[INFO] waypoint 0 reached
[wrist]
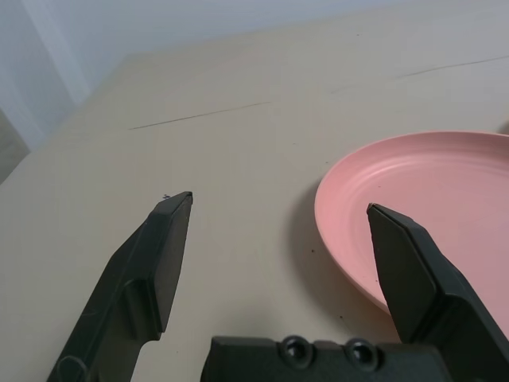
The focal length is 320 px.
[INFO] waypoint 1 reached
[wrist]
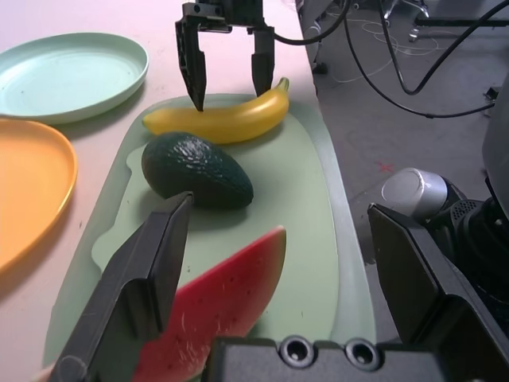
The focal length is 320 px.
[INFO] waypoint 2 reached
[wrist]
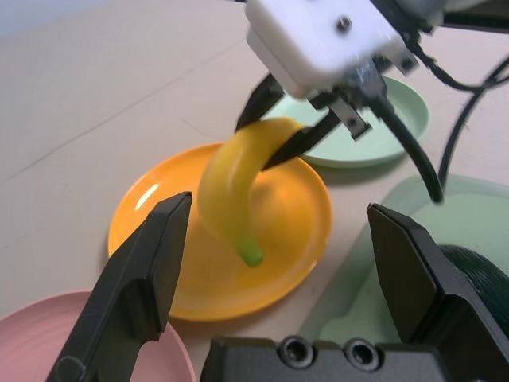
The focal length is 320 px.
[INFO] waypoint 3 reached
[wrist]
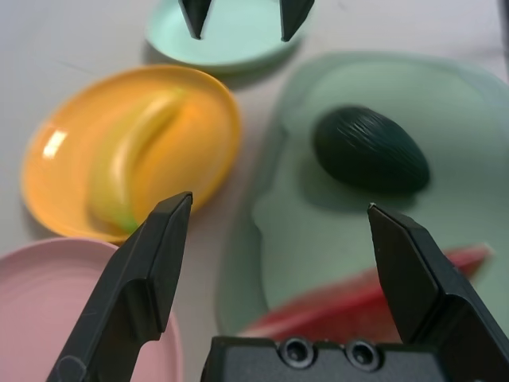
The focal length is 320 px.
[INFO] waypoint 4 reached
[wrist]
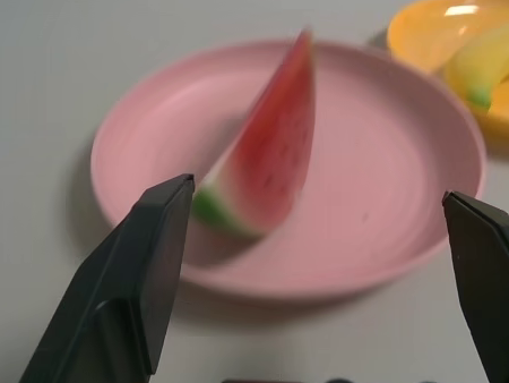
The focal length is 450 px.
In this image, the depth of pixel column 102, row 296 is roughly 8.1 centimetres.
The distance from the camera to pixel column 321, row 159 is 24.5 centimetres.
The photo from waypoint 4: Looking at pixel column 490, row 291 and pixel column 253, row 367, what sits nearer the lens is pixel column 490, row 291.
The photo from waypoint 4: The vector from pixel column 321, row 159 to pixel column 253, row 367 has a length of 11.8 centimetres.
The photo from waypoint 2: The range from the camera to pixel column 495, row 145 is 31.2 centimetres.
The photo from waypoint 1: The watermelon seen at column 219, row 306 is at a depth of 16.1 centimetres.
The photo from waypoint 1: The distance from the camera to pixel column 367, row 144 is 143.0 centimetres.
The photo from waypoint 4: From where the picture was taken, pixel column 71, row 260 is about 21.2 centimetres away.
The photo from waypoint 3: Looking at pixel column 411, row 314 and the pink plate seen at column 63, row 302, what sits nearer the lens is pixel column 411, row 314.
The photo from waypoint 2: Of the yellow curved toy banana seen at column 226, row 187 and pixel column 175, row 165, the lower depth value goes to the yellow curved toy banana seen at column 226, row 187.
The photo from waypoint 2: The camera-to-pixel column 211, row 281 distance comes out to 25.3 centimetres.
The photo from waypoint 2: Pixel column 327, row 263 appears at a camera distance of 25.0 centimetres.
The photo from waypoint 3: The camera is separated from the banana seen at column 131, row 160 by 27.6 centimetres.
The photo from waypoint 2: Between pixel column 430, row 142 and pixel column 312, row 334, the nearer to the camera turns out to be pixel column 312, row 334.
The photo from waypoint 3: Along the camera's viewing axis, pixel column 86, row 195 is 28.5 centimetres out.
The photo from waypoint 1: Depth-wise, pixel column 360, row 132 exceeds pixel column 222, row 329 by 132.2 centimetres.
